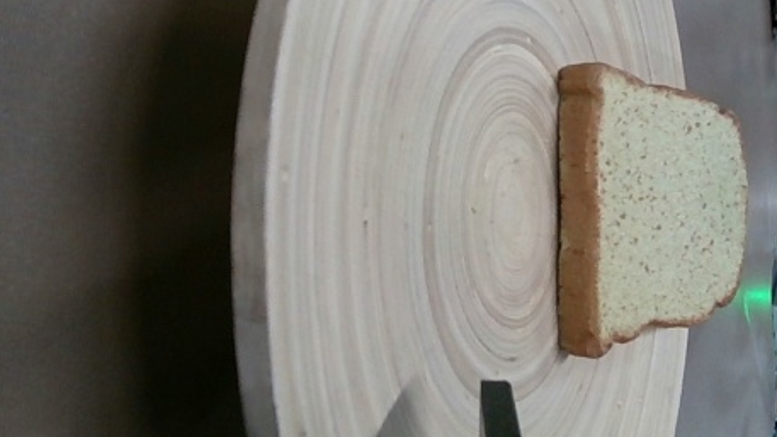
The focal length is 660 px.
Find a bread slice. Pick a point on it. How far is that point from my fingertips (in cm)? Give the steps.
Where the fingertips would meet: at (406, 416), depth ≈ 16.4 cm
Bread slice: at (652, 155), depth ≈ 28.4 cm
Ahead = object depth − fingertip depth = 28.4 − 16.4 = 12.0 cm
Right of the fingertips ≈ 9.8 cm
Down from the fingertips ≈ -6.7 cm
Total distance = √(ahead² + right² + down²) = √(12.0² + 9.8² + (-6.7)²) = 16.9 cm
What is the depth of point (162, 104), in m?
0.130
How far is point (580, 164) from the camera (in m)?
0.259
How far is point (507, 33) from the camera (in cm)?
22.9
